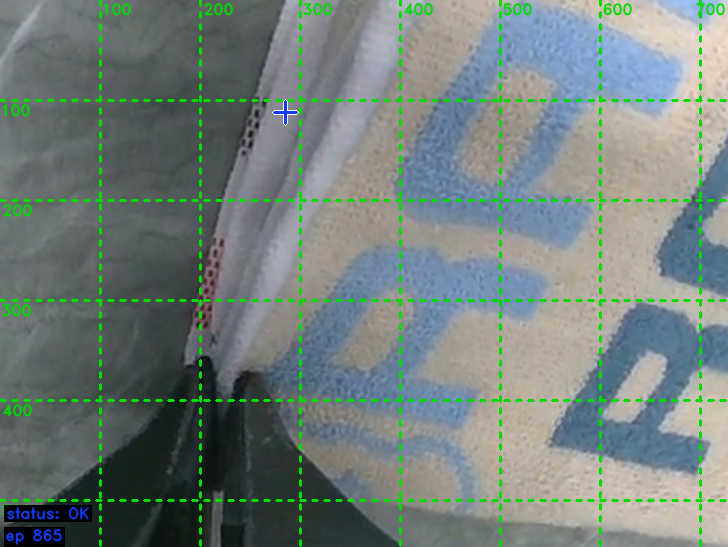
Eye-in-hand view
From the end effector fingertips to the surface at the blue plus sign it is 4.9 centimetres.
